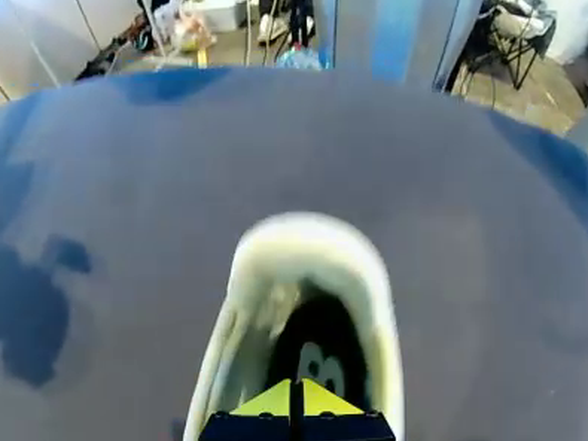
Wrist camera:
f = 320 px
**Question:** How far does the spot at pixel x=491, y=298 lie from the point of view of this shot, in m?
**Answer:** ~0.185 metres

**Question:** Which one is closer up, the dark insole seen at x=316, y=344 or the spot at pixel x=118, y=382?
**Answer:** the dark insole seen at x=316, y=344

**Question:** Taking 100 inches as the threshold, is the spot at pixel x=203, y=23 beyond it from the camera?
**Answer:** no

